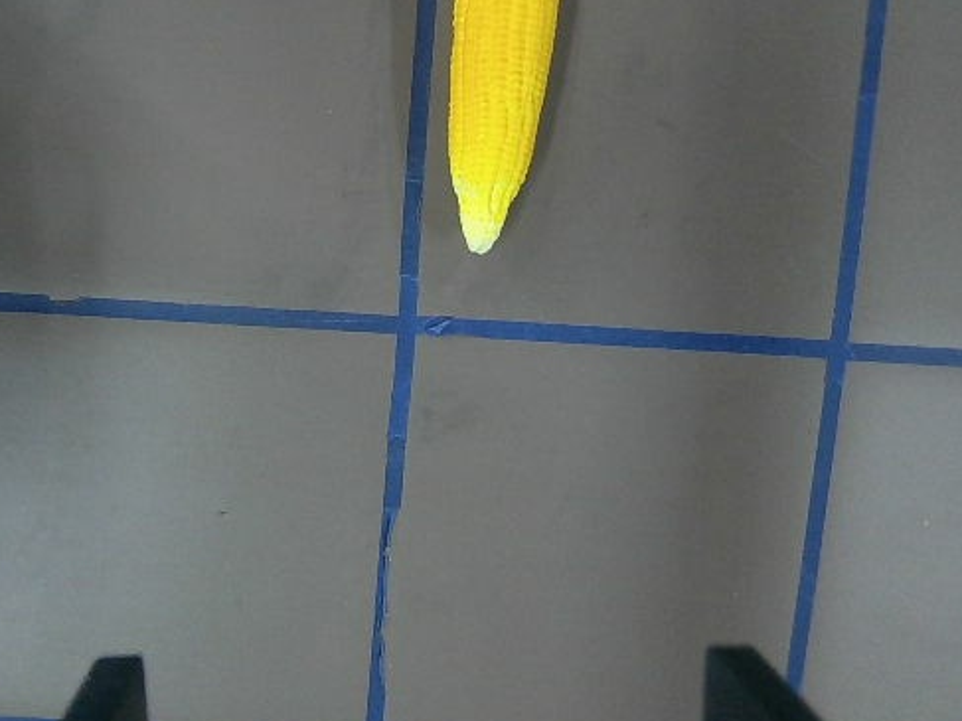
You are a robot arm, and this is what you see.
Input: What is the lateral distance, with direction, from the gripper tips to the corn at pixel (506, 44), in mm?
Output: Right 59 mm
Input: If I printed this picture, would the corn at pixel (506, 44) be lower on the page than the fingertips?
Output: No
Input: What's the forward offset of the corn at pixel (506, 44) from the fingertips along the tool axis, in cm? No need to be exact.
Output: 29 cm
